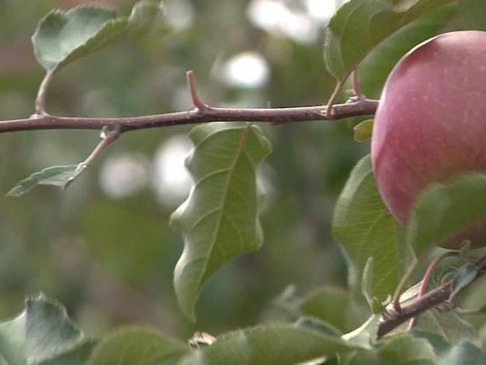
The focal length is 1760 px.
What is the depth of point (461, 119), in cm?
59.3
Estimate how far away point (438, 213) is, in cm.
57.6
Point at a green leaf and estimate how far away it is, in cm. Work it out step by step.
Pixel: (217, 204)
Endpoints: (189, 316), (238, 124)
Size in the image = √((238 - 189)² + (316 - 124)²) = 198 px
Physical size ≈ 8.1 cm
Depth = focal length · physical size / size in the image = 1760 · 8.1 / 198 = 72.0 cm
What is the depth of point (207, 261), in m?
0.711
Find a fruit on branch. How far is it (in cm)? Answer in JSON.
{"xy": [463, 123], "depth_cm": 59.3}
